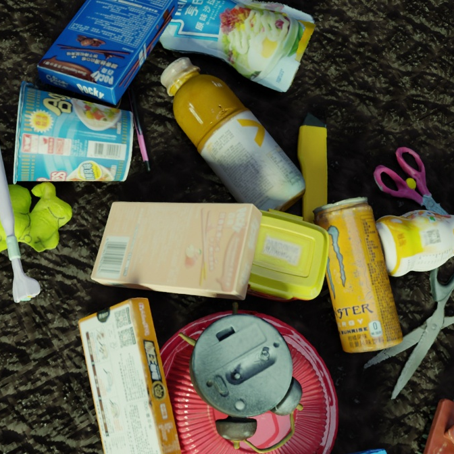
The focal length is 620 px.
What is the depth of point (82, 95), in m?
0.632
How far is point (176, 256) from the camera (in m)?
0.565
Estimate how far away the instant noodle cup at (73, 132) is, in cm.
60.9
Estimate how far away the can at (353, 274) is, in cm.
60.9
